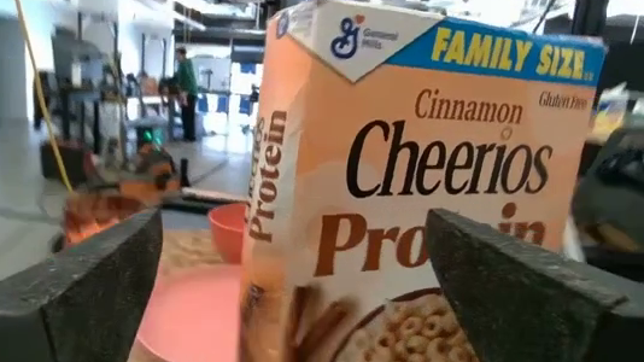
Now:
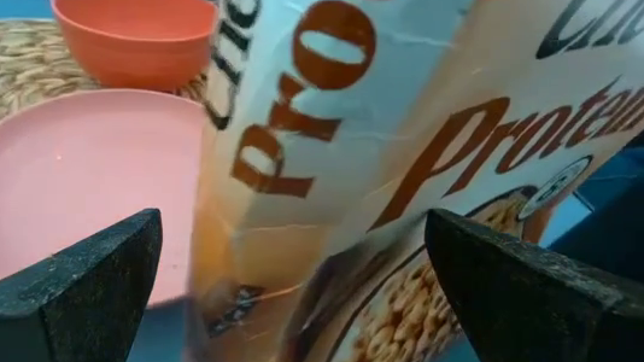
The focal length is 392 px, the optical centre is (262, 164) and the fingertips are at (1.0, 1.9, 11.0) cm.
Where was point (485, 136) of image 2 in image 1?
[363, 234]
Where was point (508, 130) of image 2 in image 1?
[382, 234]
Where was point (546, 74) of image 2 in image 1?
[375, 206]
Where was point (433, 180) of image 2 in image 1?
[342, 254]
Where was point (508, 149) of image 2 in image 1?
[395, 247]
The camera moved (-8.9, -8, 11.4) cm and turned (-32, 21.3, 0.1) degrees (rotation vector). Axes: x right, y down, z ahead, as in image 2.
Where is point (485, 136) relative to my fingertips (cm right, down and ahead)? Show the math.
Same point in image 1: (363, 234)
Lens distortion: small
Corrected for the turn = (363, 234) rotated by (32, -21.3, -0.1) degrees = (212, 5)
Disparity in x = 212 - 485 = -273 px
Pixels from centre = 212 - 262 = -50 px
Depth = (focal length * move right - pixels from centre * move ahead) / disparity = (392 * (-8.9) - (-50) * 11.4) / (-273) = (-3488.8 - (-570)) / (-273) = -2918.8 / (-273) = 10.7 cm
Right of the camera = (x - centre x) * depth / focal length = (485 - 262) * 10.7 / 392 = 6.1 cm
Down from the camera = (y - centre y) * depth / focal length = (136 - 164) * 10.7 / 392 = -0.8 cm
Offset = (right, down, depth) - fingertips = (6.1, -0.8, 10.7) - (1.0, 1.9, 11.0) = (5.1, -2.7, -0.3) cm
Would closing now pinch that exact spot? no
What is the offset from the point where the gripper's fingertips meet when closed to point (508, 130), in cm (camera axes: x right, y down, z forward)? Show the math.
Same point in image 1: (382, 234)
Lens distortion: small
Corrected for the turn = (382, 234) rotated by (32, -21.3, -0.1) degrees = (231, 6)
Disparity in x = 231 - 508 = -277 px
Pixels from centre = 231 - 262 = -31 px
Depth = (focal length * move right - pixels from centre * move ahead) / disparity = (392 * (-8.9) - (-31) * 11.4) / (-277) = (-3488.8 - (-353.4)) / (-277) = -3135.4 / (-277) = 11.3 cm
Right of the camera = (x - centre x) * depth / focal length = (508 - 262) * 11.3 / 392 = 7.1 cm
Down from the camera = (y - centre y) * depth / focal length = (130 - 164) * 11.3 / 392 = -1.0 cm
Offset = (right, down, depth) - fingertips = (7.1, -1.0, 11.3) - (1.0, 1.9, 11.0) = (6.1, -2.9, 0.3) cm
Would closing now pinch that exact spot? no
